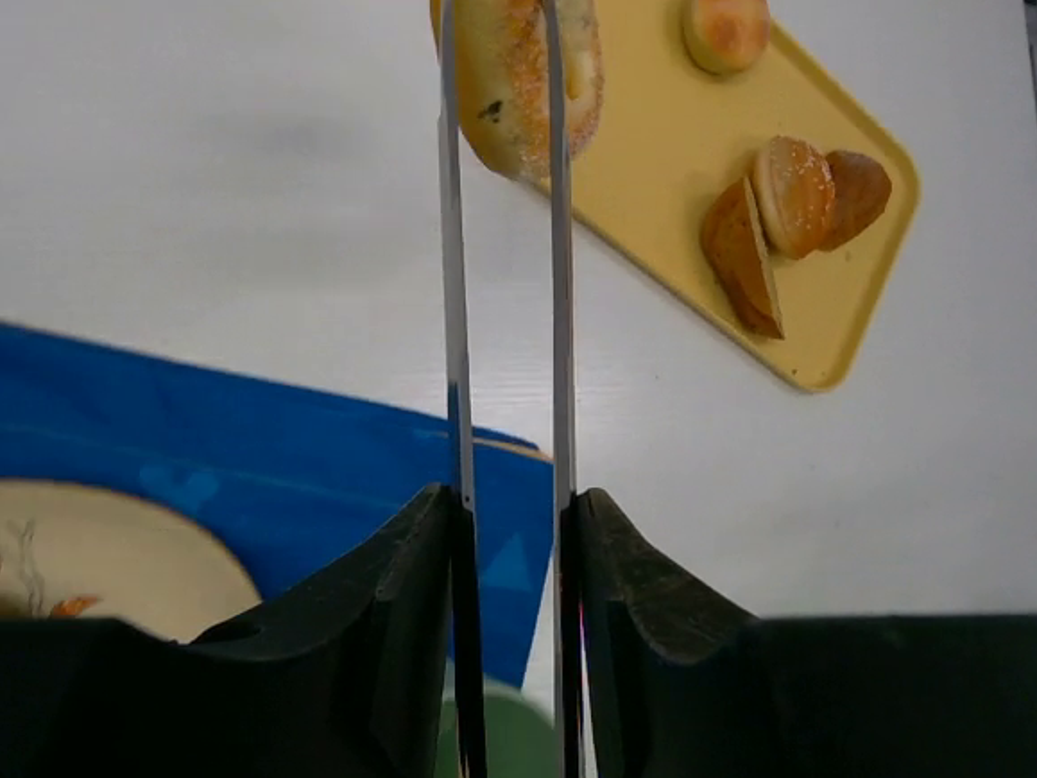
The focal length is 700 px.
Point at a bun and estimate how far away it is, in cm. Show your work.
Pixel: (794, 185)
Opposite edges: (780, 137), (812, 249)
Size in pixels = sqrt((812 - 780)^2 + (249 - 137)^2) = 116 px
True size ≈ 7.8 cm
Depth = focal length * true size / size in pixels = 700 * 7.8 / 116 = 47.1 cm
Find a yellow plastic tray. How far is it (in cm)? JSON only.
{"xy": [681, 131], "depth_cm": 47.3}
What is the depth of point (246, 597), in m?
0.329
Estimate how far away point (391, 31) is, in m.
0.402
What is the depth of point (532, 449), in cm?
41.4
